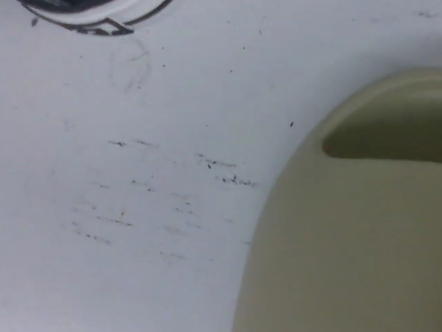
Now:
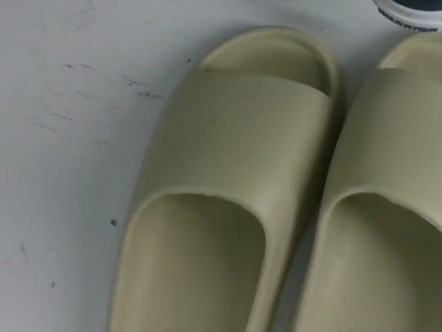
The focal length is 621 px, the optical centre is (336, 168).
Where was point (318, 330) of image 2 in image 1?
out of view
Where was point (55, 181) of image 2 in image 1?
[116, 313]
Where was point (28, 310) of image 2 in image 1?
out of view
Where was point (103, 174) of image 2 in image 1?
[182, 302]
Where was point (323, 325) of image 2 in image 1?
out of view
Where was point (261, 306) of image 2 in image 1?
out of view
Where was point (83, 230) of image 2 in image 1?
out of view
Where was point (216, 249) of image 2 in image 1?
out of view
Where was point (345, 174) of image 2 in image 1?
out of view
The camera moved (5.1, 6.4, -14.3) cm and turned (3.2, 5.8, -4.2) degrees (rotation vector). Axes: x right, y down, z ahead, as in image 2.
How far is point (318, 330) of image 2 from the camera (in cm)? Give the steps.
Same point in image 1: out of view, so can't triangulate
Depth by eye: about 35.9 cm
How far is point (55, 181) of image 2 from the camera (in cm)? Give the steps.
Same point in image 1: (116, 313)
Lens distortion: small
With the camera's turn undone = (116, 313) rotated by (-3.2, -5.8, 4.2) degrees = (26, 337)
Disparity in y = 337 - 181 = 156 px
Pixels from centre = 337 - 168 = 169 px
Depth = (focal length * move down - pixels from centre * move ahead) / disparity = (621 * 6.4 - 169 * (-14.3)) / 156 = (3974.4 - (-2416.7)) / 156 = 6391.1 / 156 = 41.0 cm
